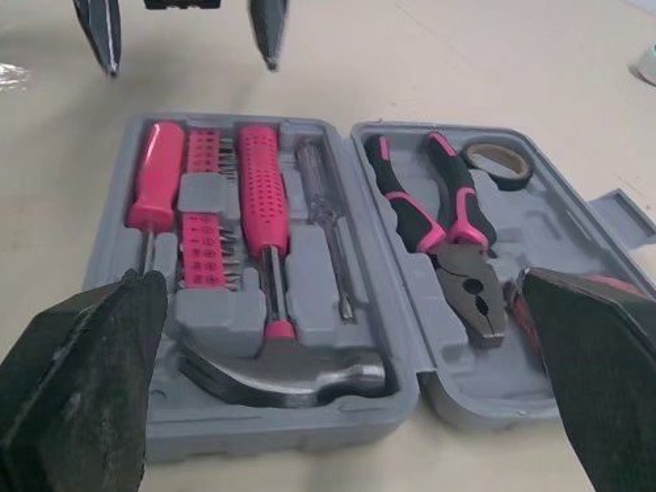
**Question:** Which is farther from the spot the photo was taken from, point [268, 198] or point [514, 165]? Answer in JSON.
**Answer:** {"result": "point [514, 165]"}

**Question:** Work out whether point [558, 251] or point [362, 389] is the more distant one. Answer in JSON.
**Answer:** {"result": "point [558, 251]"}

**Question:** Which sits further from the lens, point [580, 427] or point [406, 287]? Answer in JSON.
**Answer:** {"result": "point [406, 287]"}

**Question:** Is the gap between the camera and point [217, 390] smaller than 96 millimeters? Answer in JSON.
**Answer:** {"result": false}

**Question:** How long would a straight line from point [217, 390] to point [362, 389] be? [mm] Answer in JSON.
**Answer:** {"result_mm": 52}

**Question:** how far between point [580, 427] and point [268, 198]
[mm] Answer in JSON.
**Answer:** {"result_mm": 190}

